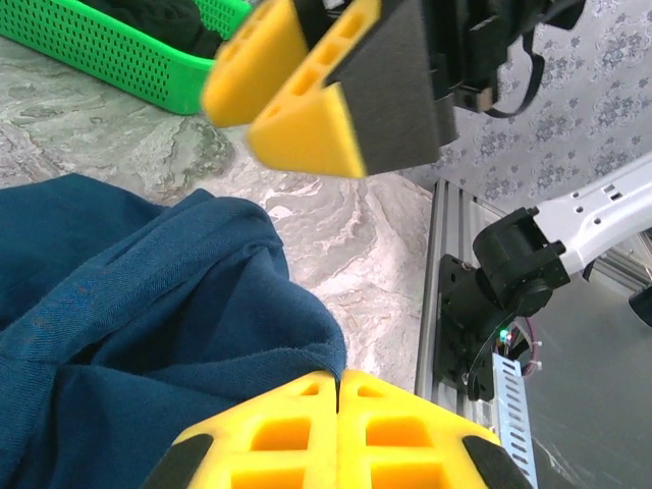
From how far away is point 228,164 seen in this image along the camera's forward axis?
0.501m

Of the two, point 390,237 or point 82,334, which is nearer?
point 82,334

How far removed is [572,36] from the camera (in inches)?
21.56

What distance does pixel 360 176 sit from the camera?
0.433 feet

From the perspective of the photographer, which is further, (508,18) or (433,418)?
(508,18)

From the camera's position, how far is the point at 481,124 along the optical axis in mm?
649

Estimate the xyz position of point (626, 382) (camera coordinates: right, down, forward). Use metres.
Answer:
(0.403, 0.188, 0.539)

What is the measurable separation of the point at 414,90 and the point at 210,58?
1.599ft

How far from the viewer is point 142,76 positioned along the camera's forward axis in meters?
0.475

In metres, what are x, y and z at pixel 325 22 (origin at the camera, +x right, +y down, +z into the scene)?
(-0.003, -0.104, 0.185)

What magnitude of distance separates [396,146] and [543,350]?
0.484 meters

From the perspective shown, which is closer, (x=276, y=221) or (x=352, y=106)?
(x=352, y=106)

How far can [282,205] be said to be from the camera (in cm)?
49.2

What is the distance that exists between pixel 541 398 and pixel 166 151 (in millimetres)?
521

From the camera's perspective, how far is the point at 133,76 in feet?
1.568

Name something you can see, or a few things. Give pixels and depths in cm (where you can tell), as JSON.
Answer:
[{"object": "t-shirt", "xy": [132, 306]}, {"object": "basket", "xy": [122, 61], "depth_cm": 46.3}]

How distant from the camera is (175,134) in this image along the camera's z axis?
496mm
